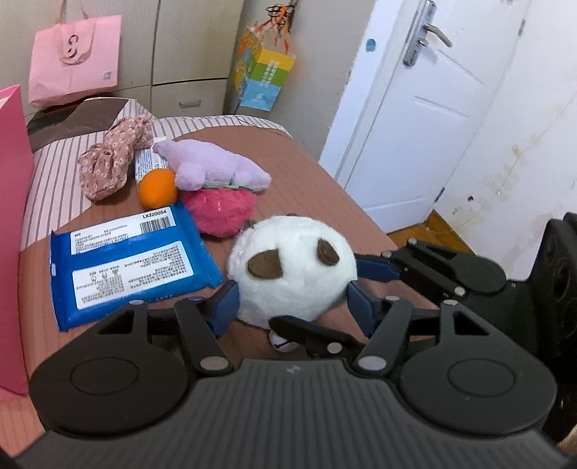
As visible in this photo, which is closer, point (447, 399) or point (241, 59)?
point (447, 399)

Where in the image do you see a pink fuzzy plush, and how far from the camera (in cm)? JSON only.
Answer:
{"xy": [220, 211], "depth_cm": 20.4}

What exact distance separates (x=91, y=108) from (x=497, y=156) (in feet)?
5.141

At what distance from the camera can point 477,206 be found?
47.15 inches

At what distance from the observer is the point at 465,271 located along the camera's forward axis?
0.154 m

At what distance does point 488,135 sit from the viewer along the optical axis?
3.405 ft

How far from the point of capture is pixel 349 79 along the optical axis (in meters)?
0.575

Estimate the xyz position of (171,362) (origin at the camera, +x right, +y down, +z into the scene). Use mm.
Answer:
(-30, 35, 56)

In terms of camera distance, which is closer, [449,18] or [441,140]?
[449,18]

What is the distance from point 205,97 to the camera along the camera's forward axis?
1.043m

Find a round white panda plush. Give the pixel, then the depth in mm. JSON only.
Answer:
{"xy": [292, 271], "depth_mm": 138}

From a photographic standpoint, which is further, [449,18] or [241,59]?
[241,59]

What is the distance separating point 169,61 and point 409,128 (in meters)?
0.914

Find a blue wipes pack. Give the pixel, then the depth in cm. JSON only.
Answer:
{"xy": [130, 260], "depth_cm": 16.7}

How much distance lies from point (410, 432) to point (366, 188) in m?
0.950

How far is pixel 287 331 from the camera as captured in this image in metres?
0.140

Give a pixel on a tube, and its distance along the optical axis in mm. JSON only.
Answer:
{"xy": [148, 162], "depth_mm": 240}

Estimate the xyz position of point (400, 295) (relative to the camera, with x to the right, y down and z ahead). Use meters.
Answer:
(0.104, 0.069, 0.236)

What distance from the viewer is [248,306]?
5.74 inches

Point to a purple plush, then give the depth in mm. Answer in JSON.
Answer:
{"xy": [213, 168], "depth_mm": 212}

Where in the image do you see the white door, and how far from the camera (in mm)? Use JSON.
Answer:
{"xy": [415, 119], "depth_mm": 791}

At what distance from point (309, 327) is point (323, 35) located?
28.38 inches

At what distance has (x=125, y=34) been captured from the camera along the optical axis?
619 millimetres
